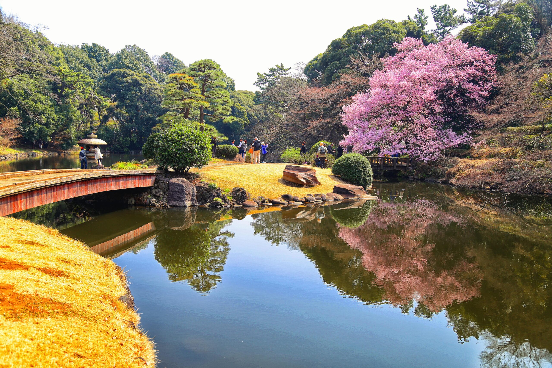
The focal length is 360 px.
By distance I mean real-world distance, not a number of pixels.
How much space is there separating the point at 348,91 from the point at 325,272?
26.3 meters

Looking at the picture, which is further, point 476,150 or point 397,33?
point 397,33

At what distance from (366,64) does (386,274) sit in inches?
1172

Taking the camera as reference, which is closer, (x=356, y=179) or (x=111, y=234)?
(x=111, y=234)

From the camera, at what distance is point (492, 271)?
8273 millimetres

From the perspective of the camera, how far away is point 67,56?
197 feet

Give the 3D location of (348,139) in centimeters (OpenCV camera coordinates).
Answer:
(570, -351, 2827)

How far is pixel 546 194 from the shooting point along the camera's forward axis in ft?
61.8

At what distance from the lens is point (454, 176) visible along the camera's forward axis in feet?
78.6

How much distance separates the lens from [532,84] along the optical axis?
20797mm

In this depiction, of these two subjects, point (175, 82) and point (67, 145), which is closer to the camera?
point (175, 82)

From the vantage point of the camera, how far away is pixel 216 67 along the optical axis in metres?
28.6

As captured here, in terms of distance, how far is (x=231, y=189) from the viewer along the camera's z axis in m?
16.4

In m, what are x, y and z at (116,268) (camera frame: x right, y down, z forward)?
(-3.12, 1.66, 6.97)

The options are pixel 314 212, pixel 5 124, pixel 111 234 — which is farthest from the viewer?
pixel 5 124

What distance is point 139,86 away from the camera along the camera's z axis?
51.5 m

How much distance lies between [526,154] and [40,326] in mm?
19481

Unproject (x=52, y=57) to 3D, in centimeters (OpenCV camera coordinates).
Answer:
(-2598, -1471, 4156)

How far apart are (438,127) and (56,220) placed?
964 inches

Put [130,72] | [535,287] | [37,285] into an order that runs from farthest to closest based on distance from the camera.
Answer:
1. [130,72]
2. [535,287]
3. [37,285]

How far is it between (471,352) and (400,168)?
2401 cm

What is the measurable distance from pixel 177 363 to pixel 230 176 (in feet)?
44.8

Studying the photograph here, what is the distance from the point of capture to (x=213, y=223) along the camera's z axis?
12.6 m
